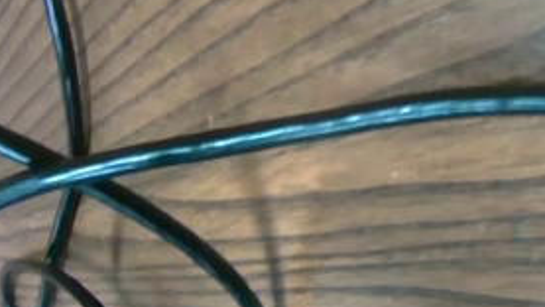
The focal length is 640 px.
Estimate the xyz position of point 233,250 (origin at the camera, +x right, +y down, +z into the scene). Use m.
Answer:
(-0.009, 0.025, 0.168)

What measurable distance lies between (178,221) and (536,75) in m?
0.112

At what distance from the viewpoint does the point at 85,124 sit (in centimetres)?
20.4

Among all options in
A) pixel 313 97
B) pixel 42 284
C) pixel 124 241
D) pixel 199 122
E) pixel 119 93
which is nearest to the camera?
pixel 313 97

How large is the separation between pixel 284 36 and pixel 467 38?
0.139 feet

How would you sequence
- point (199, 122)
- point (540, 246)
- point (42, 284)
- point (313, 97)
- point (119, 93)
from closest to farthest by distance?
point (540, 246) → point (313, 97) → point (199, 122) → point (119, 93) → point (42, 284)

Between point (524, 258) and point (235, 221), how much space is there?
79 mm

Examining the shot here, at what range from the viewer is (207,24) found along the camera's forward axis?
0.147 metres

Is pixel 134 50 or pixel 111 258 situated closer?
pixel 134 50

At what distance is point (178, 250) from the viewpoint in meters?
0.188

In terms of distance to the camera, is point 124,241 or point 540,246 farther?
point 124,241

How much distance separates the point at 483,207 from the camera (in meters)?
0.107

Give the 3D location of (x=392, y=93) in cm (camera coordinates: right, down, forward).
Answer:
(2.2, -1.1, 11.5)

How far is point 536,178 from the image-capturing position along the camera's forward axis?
0.098 meters

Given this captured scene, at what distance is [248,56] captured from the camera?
14.0 centimetres

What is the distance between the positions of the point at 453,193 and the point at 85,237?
0.506 feet

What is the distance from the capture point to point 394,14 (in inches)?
4.29

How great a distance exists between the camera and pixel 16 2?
213 millimetres

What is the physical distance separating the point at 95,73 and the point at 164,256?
5.6 cm

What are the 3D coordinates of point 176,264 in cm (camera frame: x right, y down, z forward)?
(-2.7, 3.2, 19.2)

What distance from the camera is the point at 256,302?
165mm
